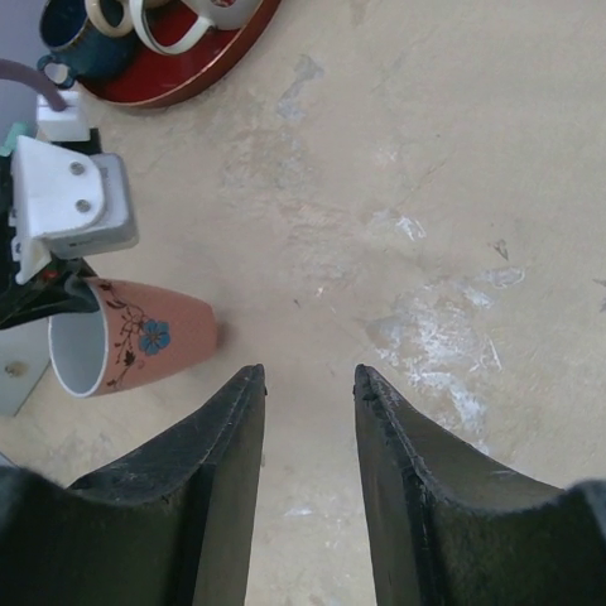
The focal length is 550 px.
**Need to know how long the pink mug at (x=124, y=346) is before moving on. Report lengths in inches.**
The span of the pink mug at (x=124, y=346) along its longest direction is 4.8 inches.

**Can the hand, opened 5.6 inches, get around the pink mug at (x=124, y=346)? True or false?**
true

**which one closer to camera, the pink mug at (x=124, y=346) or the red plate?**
Out of the pink mug at (x=124, y=346) and the red plate, closest to the camera is the pink mug.

